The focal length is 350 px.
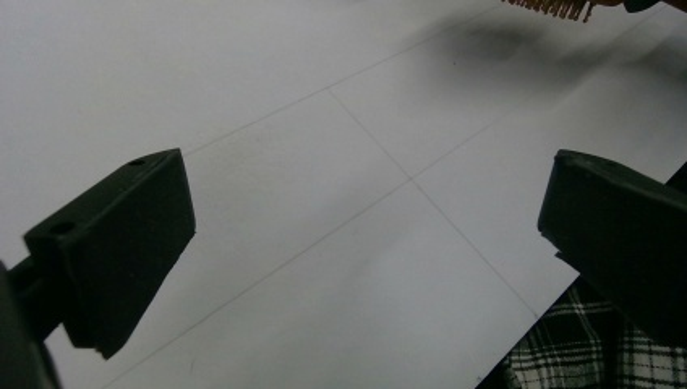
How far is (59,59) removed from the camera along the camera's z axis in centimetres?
24.1

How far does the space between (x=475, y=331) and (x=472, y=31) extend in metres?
0.253

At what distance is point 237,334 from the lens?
17.3cm

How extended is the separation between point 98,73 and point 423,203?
0.775 ft

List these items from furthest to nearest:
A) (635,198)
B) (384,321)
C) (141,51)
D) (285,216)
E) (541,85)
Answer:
(541,85) > (141,51) > (285,216) > (384,321) > (635,198)

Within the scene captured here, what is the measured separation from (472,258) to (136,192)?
18.5 centimetres

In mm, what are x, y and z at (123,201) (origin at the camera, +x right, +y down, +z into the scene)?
(-41, 1, 65)

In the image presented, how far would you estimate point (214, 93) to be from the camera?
0.243m

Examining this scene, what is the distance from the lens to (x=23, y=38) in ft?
0.804

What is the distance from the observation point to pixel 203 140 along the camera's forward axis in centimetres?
22.4

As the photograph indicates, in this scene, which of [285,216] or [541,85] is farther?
[541,85]

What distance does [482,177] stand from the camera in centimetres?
23.6

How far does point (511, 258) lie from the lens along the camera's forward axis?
8.27 inches

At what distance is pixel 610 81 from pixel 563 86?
4.8 cm

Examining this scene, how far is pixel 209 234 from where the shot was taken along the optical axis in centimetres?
19.5

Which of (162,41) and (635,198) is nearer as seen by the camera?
(635,198)

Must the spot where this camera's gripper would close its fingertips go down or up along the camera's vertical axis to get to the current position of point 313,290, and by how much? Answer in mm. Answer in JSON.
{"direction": "down", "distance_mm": 56}

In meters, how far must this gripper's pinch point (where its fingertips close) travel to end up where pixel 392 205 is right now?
0.113

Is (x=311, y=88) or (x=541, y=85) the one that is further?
(x=541, y=85)

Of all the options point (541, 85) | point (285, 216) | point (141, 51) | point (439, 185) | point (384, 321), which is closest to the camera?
point (384, 321)

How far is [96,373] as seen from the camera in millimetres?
158

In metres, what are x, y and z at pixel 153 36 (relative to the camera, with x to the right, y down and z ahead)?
(-0.143, -0.119, 0.262)

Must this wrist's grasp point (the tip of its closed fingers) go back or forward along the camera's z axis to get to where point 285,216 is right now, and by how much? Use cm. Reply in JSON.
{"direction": "forward", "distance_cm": 9.8}

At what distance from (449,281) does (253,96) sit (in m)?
0.176

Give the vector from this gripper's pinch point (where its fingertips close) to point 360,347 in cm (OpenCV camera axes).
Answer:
(0.4, 8.2, 6.9)

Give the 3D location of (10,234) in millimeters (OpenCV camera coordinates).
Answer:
(-174, 21, 182)

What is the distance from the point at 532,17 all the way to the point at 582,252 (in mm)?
333
